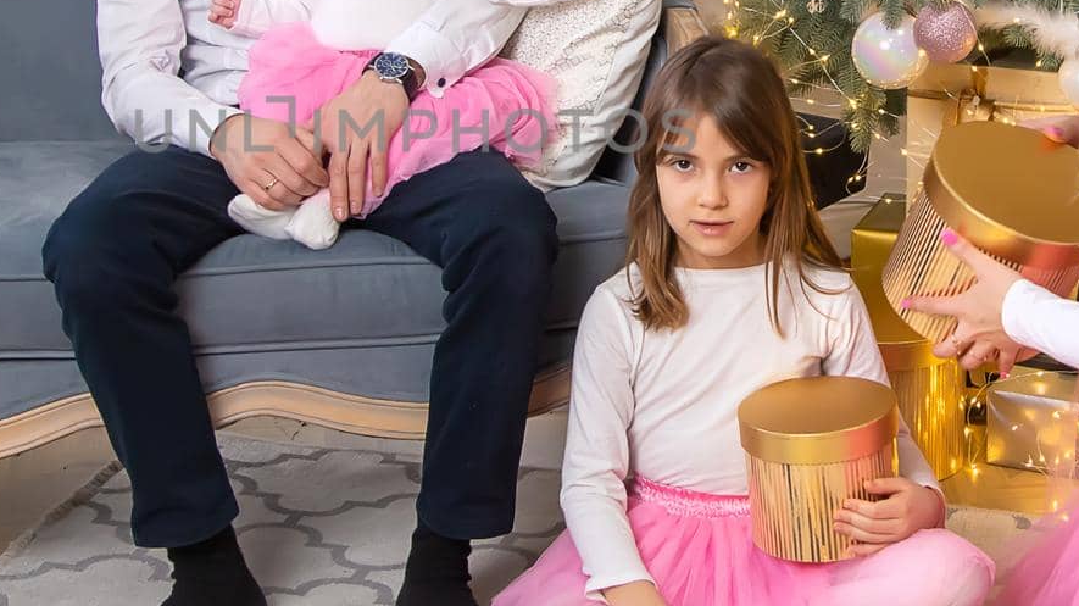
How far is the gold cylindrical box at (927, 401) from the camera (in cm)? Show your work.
Endpoints: (912, 338), (956, 473)
Physical size ≈ 20.5 cm
Size in the image = sqrt((956 - 912)^2 + (473 - 338)^2) = 142 px
Focal length ≈ 1730 px
Depth = focal length * physical size / size in the image = 1730 * 20.5 / 142 = 249.8 cm
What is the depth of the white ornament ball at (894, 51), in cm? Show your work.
Endpoints: (880, 12), (881, 89)
Physical size ≈ 11.7 cm
Size in the image = sqrt((881 - 880)^2 + (89 - 12)^2) = 77 px
Depth = focal length * physical size / size in the image = 1730 * 11.7 / 77 = 262.9 cm
